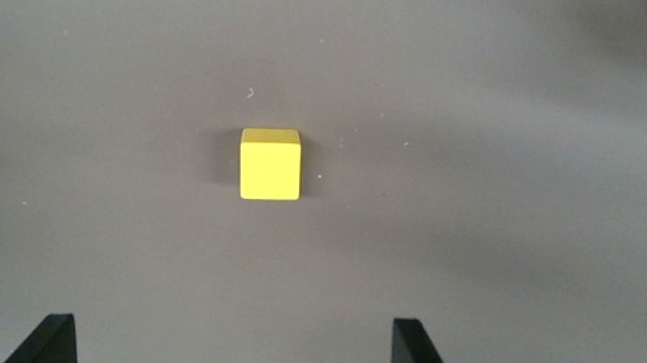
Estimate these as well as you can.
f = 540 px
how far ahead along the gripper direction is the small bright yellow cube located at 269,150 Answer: Along where the gripper points, the separation between its tips and the small bright yellow cube located at 269,150 is 28.4 centimetres.
